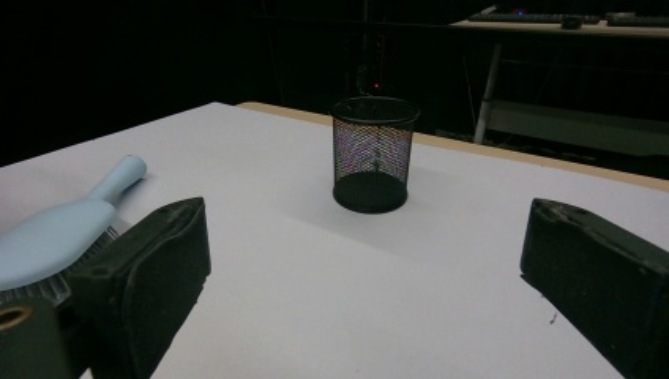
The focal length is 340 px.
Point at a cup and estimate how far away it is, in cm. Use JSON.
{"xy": [384, 153], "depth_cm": 32.4}
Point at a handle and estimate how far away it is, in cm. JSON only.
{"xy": [128, 171], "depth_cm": 38.7}
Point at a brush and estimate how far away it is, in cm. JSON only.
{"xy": [63, 234], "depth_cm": 26.1}
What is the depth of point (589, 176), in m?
0.417
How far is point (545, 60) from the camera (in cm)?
159.4
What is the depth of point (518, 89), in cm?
168.6
